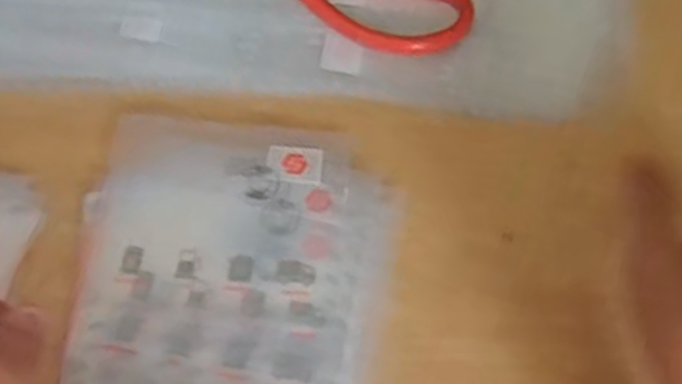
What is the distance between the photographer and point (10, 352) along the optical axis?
0.283 m

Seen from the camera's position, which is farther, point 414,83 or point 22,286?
point 414,83

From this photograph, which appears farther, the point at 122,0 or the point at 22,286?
the point at 122,0

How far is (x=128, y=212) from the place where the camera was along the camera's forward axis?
0.426 m

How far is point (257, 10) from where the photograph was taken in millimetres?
490

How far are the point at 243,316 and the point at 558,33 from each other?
237 mm

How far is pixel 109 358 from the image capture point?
0.391 meters

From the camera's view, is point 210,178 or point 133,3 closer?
point 210,178

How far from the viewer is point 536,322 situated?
417mm

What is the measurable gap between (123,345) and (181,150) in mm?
105

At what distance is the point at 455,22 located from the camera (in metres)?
0.489

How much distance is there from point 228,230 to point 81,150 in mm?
91

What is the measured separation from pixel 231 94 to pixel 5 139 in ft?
0.382

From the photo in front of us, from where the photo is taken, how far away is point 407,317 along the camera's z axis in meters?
0.411

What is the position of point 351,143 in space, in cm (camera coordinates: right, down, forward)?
(0.5, -2.5, 45.1)

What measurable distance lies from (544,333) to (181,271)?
173 millimetres

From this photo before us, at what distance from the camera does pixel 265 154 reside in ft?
1.462

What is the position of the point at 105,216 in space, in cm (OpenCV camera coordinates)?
(-11.3, 1.2, 42.3)

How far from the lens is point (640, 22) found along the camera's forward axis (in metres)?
0.502

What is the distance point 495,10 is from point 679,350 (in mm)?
230

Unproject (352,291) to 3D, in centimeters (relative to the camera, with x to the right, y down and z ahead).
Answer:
(0.5, 4.7, 41.3)
